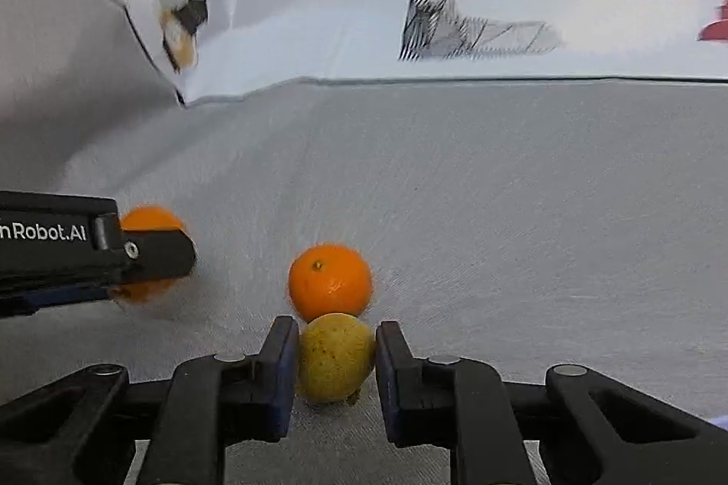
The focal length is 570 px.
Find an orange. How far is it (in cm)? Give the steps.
Pixel: (331, 281)
Endpoints: (287, 286), (372, 276)
Size in pixels = √((372 − 287)² + (286 − 276)²) = 86 px
True size ≈ 3.9 cm
Distance from the camera = focal length × true size / size in pixels = 570 × 3.9 / 86 = 25.8 cm
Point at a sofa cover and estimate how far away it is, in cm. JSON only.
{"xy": [612, 222], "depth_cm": 26.7}
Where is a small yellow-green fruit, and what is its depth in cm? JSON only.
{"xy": [334, 357], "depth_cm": 13.1}
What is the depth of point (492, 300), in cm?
25.3
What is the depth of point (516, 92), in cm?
36.1
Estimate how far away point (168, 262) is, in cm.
18.8
